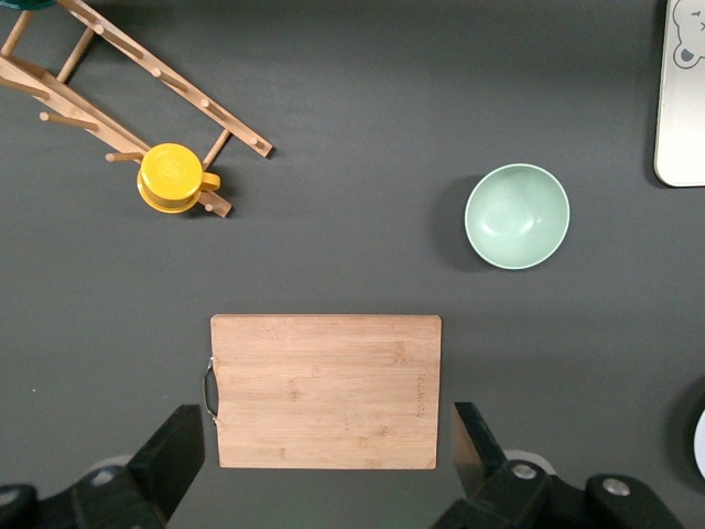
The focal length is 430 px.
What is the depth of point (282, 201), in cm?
59.9
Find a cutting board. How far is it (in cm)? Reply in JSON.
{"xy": [322, 391], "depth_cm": 62.9}
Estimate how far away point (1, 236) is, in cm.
60.9
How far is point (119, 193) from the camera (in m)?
0.599
